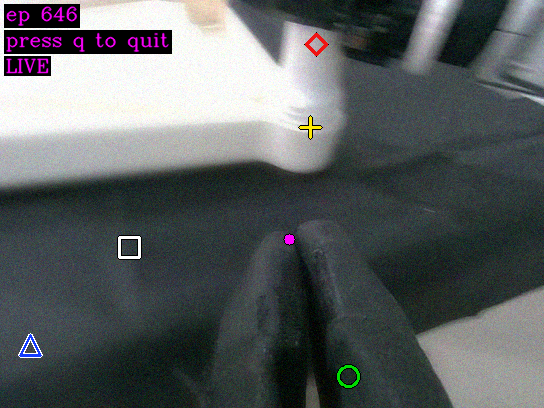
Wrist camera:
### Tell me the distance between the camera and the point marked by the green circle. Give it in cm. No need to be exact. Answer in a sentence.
The point marked by the green circle is at a depth of 5 cm.

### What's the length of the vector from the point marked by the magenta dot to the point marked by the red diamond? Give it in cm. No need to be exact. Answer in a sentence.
The point marked by the red diamond lies at a distance from the point marked by the magenta dot of about 15 cm.

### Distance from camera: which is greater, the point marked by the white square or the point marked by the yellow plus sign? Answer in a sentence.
Between the point marked by the white square and the point marked by the yellow plus sign, the object deeper in the scene is the point marked by the yellow plus sign.

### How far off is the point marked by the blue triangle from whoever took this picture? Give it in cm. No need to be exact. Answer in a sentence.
The point marked by the blue triangle sits 14 cm from the camera.

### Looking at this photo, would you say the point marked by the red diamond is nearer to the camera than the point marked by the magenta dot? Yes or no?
no

